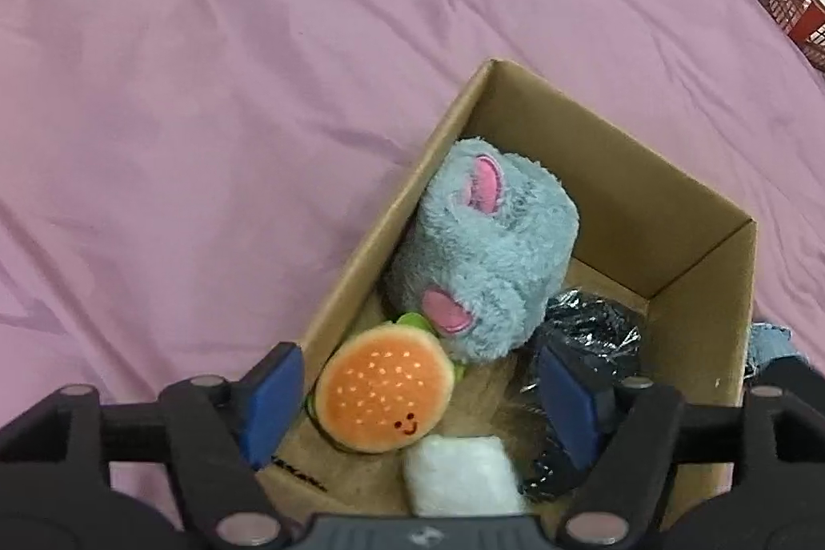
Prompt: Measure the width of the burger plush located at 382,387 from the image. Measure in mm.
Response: Roughly 60 millimetres

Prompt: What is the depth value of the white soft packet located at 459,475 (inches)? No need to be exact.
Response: Roughly 9 inches

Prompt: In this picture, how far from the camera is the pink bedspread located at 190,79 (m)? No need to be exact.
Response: Roughly 0.31 metres

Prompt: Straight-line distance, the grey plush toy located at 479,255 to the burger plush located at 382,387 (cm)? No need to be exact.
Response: Roughly 6 centimetres

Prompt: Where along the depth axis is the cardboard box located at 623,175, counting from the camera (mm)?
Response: Roughly 271 millimetres

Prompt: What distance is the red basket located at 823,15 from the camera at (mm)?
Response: Roughly 501 millimetres

